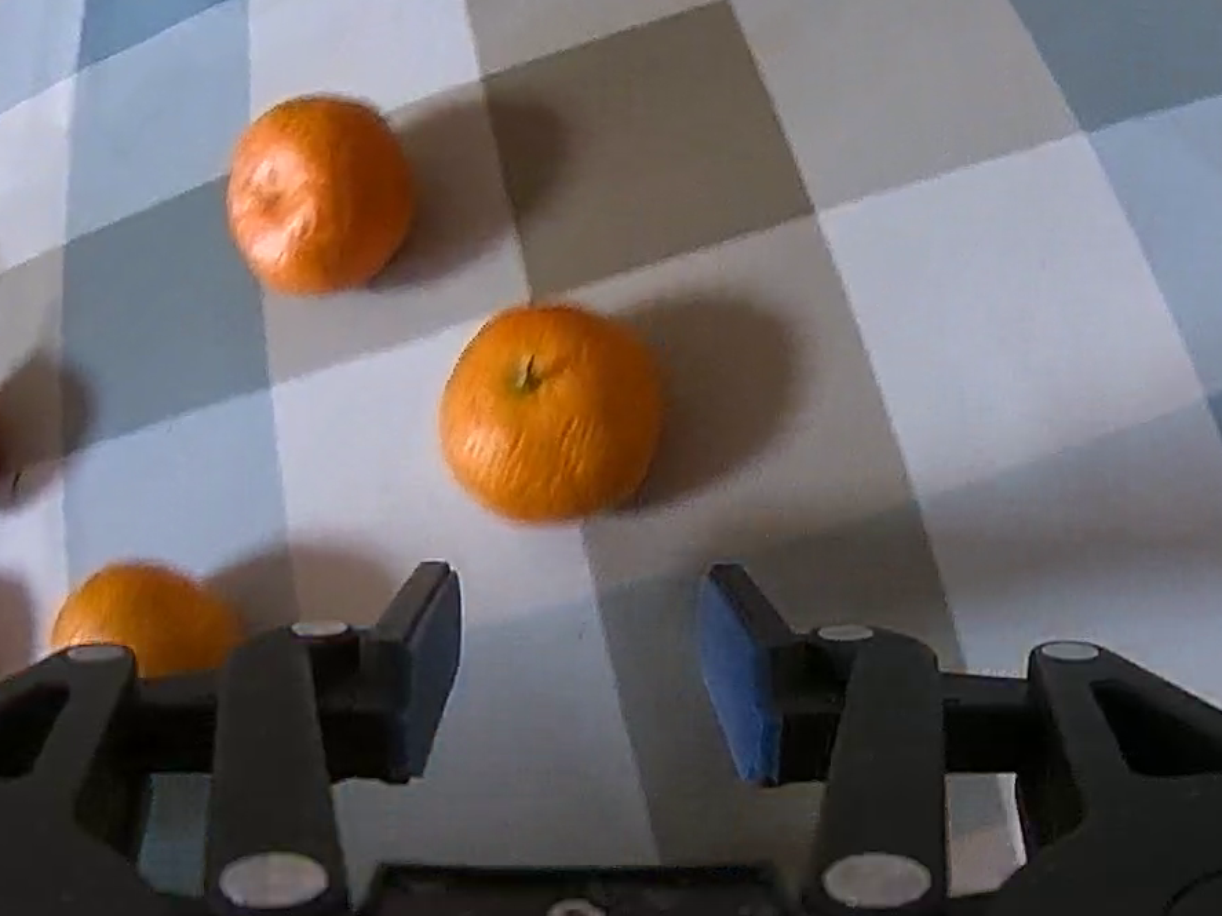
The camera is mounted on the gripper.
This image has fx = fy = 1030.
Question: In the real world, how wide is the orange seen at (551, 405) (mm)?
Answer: 41

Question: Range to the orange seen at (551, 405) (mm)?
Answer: 179

